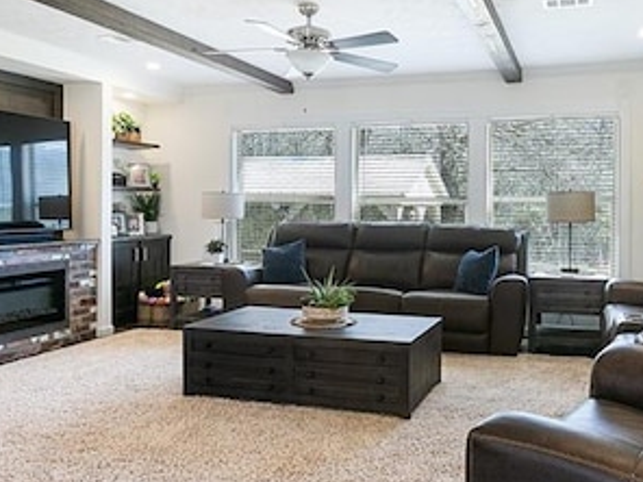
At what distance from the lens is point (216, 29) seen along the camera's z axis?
15.9 ft

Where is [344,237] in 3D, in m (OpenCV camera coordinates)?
(0.26, -0.04, 6.12)

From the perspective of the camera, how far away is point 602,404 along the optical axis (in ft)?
7.06

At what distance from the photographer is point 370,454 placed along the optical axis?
2960mm

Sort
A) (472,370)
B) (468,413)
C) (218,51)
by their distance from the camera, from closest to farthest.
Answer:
(468,413) → (472,370) → (218,51)

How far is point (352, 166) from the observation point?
6.56m

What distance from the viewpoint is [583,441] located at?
1.40m

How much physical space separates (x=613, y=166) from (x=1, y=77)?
5.53 meters

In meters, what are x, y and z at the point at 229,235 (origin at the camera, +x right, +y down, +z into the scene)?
(-0.98, -0.07, 7.16)

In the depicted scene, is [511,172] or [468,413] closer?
[468,413]

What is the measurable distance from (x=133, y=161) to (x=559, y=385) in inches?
212

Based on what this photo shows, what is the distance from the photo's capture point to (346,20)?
14.6 ft

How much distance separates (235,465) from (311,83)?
4604 millimetres

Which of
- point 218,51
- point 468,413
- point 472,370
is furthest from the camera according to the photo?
point 218,51

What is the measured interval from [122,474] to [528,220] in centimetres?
434

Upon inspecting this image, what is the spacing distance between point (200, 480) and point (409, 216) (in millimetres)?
4104

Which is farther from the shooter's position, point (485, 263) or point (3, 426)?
point (485, 263)

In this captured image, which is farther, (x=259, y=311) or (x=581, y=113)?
(x=581, y=113)

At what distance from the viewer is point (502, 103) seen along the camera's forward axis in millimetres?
5838

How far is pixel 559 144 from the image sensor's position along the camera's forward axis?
18.7ft

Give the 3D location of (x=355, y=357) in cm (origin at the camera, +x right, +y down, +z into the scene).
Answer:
(22, 67, 360)

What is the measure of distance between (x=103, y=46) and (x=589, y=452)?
17.4 ft

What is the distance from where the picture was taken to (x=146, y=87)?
6818mm
